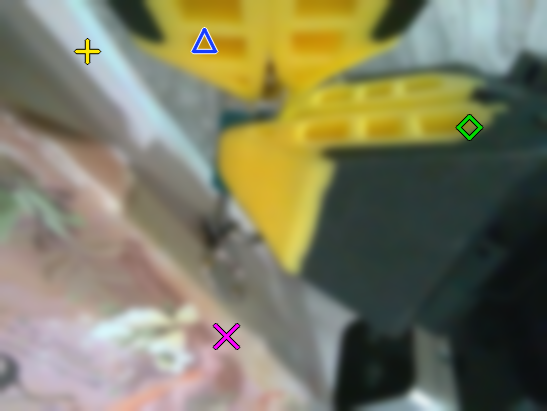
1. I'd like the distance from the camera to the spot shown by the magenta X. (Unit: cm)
10.7 cm.
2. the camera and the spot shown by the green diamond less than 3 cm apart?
No.
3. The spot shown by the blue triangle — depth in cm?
7.2 cm.
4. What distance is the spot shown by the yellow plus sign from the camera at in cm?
10.4 cm.
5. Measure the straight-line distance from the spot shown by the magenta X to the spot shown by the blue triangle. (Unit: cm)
8.6 cm.
